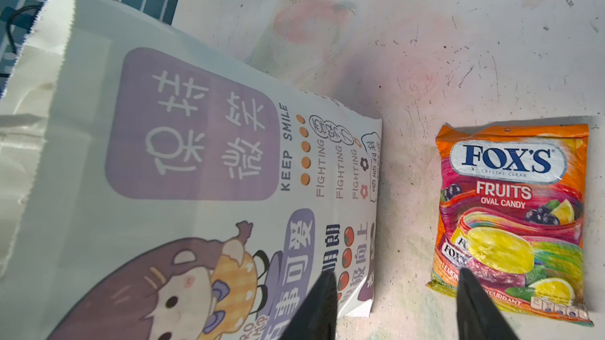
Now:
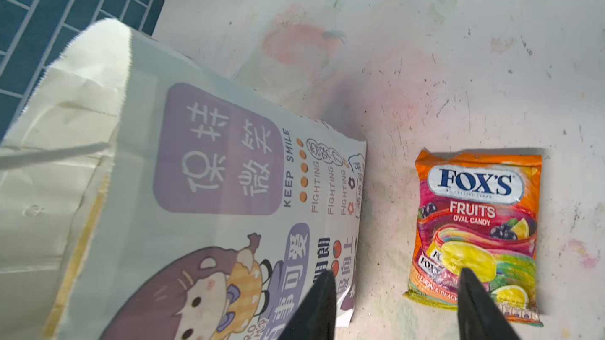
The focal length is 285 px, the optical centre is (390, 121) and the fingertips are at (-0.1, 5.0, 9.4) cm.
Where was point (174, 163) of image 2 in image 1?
[135, 141]
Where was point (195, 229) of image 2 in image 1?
[167, 218]
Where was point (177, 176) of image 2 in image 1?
[140, 156]
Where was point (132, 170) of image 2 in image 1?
[74, 148]
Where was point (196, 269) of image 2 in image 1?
[169, 265]
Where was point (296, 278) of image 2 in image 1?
[300, 269]
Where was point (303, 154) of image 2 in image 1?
[305, 132]
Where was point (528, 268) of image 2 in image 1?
[573, 257]
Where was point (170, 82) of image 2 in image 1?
[128, 47]
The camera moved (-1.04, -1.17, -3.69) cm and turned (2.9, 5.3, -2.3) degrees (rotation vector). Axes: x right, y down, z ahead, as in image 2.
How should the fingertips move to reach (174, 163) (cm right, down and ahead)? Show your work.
In image 1: (135, 141)
Lens distortion: small
Corrected for the turn = (135, 141) rotated by (-2.9, -5.3, 2.3) degrees = (81, 146)
Shift in x = 81 - 174 = -93 px
Pixels from centre = 81 - 390 = -309 px
Depth = (focal length · move right - pixels from centre · move ahead) / shift = (285 · (-1.04) - (-309) · (-3.69)) / (-93) = (-296.4 - 1140.21) / (-93) = -1436.61 / (-93) = 15.4 cm
Right of the camera ≈ -11.8 cm
Down from the camera ≈ 2.2 cm
From the fingertips = (right, down, depth) - fingertips = (-11.8, 2.2, 15.4) - (-0.1, 5.0, 9.4) = (-11.7, -2.8, 6.0) cm
If I closed now, would that point be between the fingertips? no
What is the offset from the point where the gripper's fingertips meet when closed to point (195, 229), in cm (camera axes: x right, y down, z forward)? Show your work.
In image 1: (167, 218)
Lens distortion: small
Corrected for the turn = (167, 218) rotated by (-2.9, -5.3, 2.3) degrees = (111, 233)
Shift in x = 111 - 195 = -84 px
Pixels from centre = 111 - 390 = -279 px
Depth = (focal length · move right - pixels from centre · move ahead) / shift = (285 · (-1.04) - (-279) · (-3.69)) / (-84) = (-296.4 - 1029.51) / (-84) = -1325.91 / (-84) = 15.8 cm
Right of the camera ≈ -10.9 cm
Down from the camera ≈ 5.6 cm
From the fingertips = (right, down, depth) - fingertips = (-10.9, 5.6, 15.8) - (-0.1, 5.0, 9.4) = (-10.8, 0.6, 6.4) cm
If I closed now, would that point be between the fingertips? no
